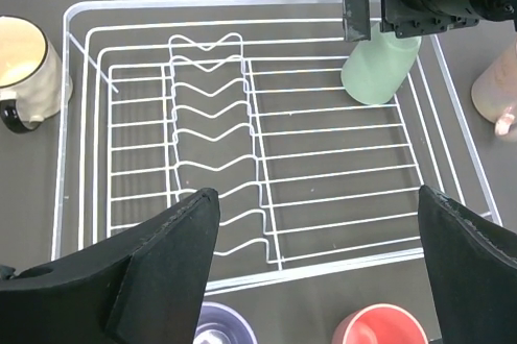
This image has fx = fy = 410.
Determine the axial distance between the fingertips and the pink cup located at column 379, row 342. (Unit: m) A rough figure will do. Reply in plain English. Along the gripper's pointing direction, the pink cup located at column 379, row 342 lies ahead of the fingertips by 0.04 metres.
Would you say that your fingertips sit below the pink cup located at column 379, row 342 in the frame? No.
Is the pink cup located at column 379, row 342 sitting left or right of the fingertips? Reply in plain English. The pink cup located at column 379, row 342 is positioned to the gripper's right.
